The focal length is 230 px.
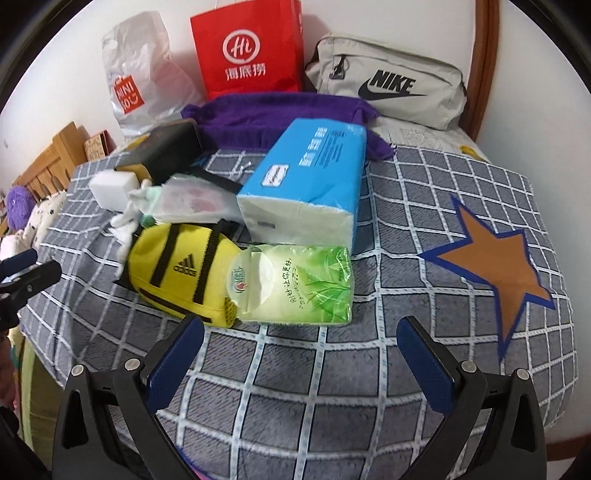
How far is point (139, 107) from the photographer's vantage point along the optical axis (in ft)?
1.151

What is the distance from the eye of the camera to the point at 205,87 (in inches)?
16.29

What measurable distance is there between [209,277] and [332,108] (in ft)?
1.279

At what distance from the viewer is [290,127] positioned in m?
0.226

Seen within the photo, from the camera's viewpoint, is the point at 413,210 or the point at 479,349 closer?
the point at 479,349

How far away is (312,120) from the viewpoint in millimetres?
231

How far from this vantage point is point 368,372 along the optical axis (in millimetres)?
121

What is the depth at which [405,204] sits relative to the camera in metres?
0.225

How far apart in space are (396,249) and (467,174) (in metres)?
0.206

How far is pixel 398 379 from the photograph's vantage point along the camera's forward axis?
0.377 ft

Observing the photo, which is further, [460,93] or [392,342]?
[460,93]

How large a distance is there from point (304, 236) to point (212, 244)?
0.071 m

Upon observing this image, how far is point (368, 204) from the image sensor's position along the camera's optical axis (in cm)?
22.2

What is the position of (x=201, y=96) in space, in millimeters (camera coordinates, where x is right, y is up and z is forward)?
(-251, 393, 439)

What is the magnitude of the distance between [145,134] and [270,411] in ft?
2.092

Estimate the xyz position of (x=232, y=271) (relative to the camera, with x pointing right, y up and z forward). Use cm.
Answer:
(-4.6, -1.4, 14.8)

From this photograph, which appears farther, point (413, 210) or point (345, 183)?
point (413, 210)

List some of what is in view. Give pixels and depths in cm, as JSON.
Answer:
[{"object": "blue tissue pack", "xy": [307, 185], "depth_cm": 15.8}, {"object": "brown star", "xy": [495, 259], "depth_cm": 17.3}, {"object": "yellow pouch", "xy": [181, 266], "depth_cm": 16.9}, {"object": "green wet-wipe pack", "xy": [296, 284], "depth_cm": 14.9}]
